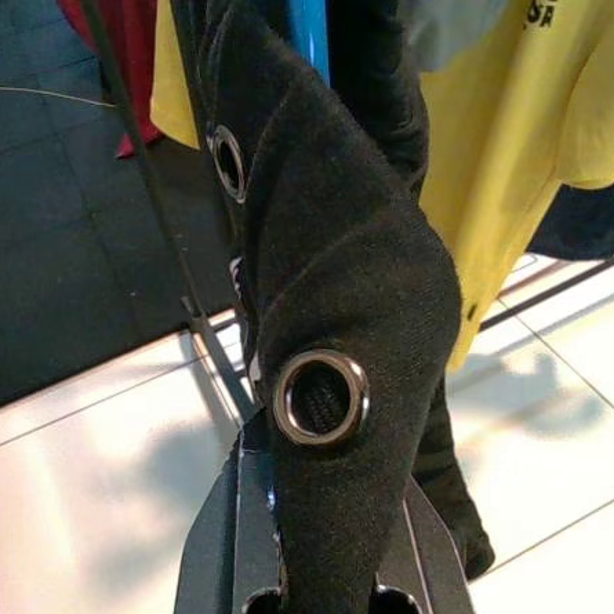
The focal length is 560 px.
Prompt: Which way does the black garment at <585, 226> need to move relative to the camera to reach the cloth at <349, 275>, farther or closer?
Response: closer

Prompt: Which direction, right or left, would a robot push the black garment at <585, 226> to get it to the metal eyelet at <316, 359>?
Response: left

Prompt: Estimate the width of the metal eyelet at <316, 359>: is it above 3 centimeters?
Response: no

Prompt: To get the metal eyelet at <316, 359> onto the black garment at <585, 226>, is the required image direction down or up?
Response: up

